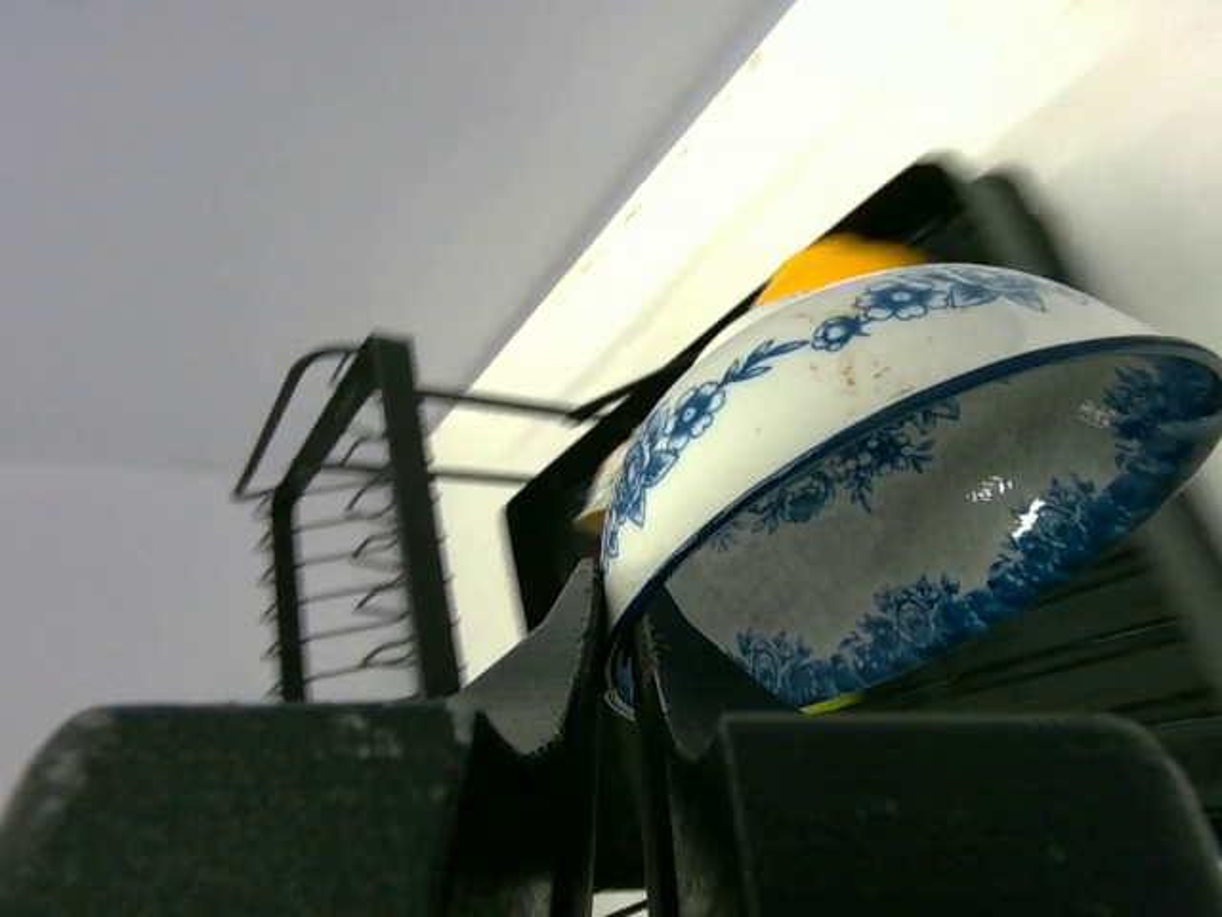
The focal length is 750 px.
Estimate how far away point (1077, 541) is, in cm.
15.7
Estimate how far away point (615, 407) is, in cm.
49.1
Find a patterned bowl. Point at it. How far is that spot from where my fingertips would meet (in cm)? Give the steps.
Where the fingertips would meet: at (619, 561), depth ≈ 14.9 cm
Patterned bowl: at (974, 409), depth ≈ 16.1 cm
Forward = object depth - fingertip depth = 16.1 - 14.9 = 1.2 cm
Right of the fingertips ≈ 7.6 cm
Down from the fingertips ≈ -3.1 cm
Total distance = sqrt(forward^2 + right^2 + down^2) = sqrt(1.2^2 + 7.6^2 + (-3.1)^2) = 8.3 cm
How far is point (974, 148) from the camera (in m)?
0.414
